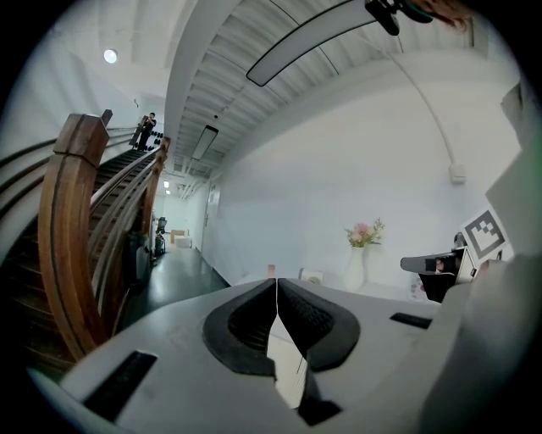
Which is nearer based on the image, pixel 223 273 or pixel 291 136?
pixel 291 136

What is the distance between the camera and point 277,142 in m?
1.333

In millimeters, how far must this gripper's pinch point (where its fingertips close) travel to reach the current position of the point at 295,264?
898

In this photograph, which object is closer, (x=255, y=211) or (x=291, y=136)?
(x=291, y=136)

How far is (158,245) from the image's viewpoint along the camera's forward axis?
2.392 meters

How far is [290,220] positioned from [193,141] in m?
2.663

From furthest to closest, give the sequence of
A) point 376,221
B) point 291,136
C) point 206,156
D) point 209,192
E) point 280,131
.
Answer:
point 209,192 > point 206,156 > point 280,131 > point 291,136 > point 376,221

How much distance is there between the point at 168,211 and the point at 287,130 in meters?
4.028

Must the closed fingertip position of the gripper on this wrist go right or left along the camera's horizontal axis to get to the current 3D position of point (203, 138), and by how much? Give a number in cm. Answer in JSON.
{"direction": "left", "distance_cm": 108.7}

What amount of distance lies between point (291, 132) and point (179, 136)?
92.33 inches

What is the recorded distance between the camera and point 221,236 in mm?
2085

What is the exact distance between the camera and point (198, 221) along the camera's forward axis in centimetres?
346.1

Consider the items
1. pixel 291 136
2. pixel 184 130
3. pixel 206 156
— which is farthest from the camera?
pixel 206 156

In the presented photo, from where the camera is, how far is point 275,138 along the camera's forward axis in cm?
136.7

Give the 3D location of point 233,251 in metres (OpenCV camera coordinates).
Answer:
(-0.551, 0.492, 1.696)

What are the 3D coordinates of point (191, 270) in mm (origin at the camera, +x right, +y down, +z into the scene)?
(-1531, 1036, 2066)

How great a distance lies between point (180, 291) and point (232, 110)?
8.568 feet

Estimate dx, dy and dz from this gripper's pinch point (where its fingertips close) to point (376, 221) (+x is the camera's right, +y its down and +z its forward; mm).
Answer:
(427, -29, 342)

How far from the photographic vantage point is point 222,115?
5.146 feet

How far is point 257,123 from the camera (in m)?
1.736

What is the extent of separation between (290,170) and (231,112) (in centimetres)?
139.4

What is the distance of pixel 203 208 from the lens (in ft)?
10.721

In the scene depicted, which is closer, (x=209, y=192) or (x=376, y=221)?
(x=376, y=221)

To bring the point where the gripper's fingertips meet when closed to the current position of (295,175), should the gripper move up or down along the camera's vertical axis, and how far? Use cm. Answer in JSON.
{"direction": "up", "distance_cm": 40.3}

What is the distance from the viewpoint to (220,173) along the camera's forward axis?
8.710 feet

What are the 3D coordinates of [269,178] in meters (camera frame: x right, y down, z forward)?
(-0.035, -0.403, 1.334)

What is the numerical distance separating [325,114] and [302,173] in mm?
586
